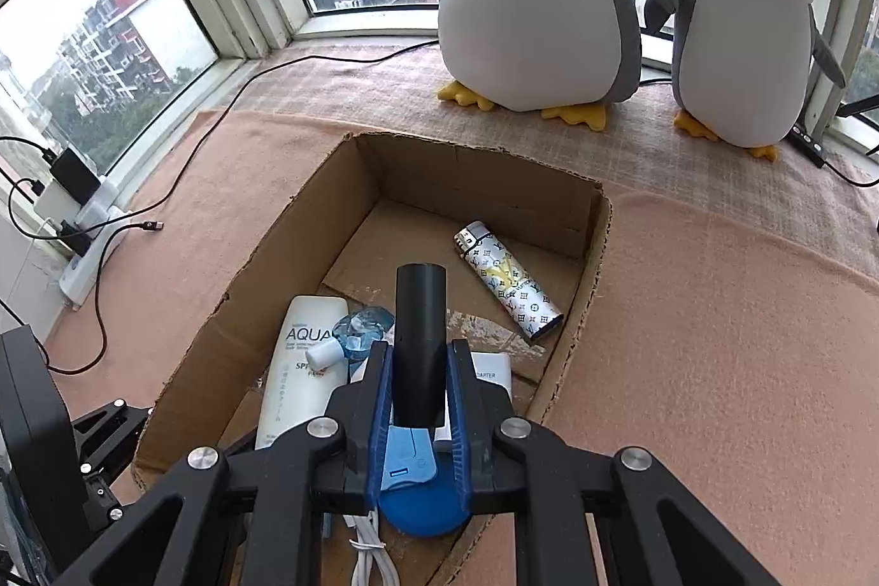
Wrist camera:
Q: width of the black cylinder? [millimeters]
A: 16 millimetres
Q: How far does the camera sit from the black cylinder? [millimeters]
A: 113 millimetres
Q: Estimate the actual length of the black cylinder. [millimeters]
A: 51 millimetres
